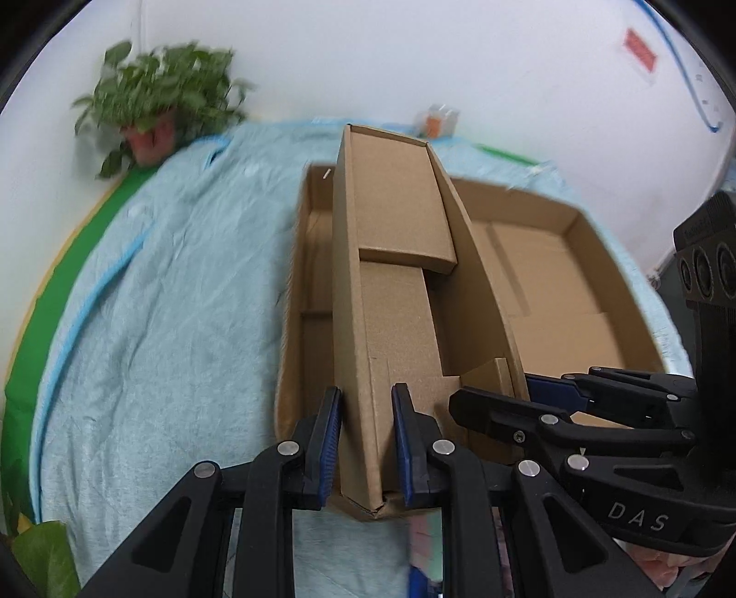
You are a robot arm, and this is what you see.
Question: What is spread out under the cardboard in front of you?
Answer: A light blue cloth

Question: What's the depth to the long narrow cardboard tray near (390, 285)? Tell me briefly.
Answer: The long narrow cardboard tray near (390, 285) sits about 180 millimeters away.

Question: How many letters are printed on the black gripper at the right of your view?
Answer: Three

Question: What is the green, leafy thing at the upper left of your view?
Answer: It is a plant in a reddish pot.

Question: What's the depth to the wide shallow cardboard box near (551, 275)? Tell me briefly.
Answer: Roughly 390 millimeters.

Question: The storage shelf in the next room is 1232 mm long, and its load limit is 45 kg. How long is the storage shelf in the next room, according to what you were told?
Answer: 1232 mm

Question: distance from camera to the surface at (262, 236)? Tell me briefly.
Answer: The depth is 370 millimeters.

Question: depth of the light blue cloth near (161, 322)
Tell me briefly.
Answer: I'd say 269 millimeters.

